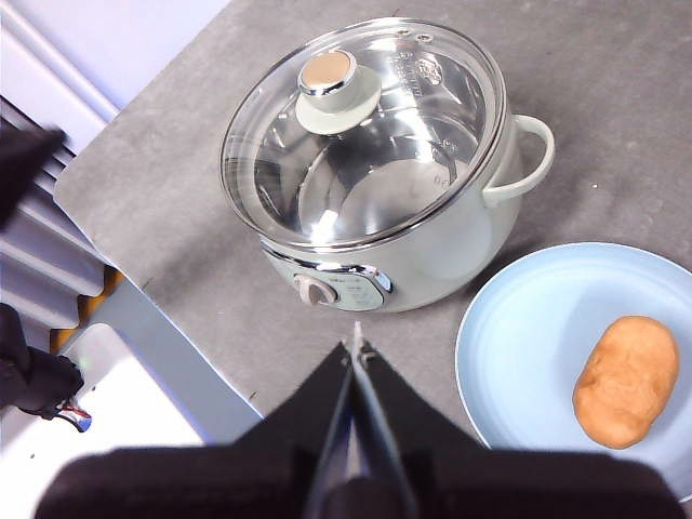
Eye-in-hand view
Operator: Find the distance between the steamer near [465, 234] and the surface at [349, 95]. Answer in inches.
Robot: about 5.2 inches
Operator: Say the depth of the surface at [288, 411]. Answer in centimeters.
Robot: about 9.0 centimeters
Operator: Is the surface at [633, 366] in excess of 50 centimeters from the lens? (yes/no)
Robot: no
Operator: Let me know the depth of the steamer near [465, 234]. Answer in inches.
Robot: about 14.4 inches
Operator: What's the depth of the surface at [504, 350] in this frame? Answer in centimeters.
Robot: about 40.2 centimeters
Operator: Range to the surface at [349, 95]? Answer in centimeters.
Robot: about 34.8 centimeters
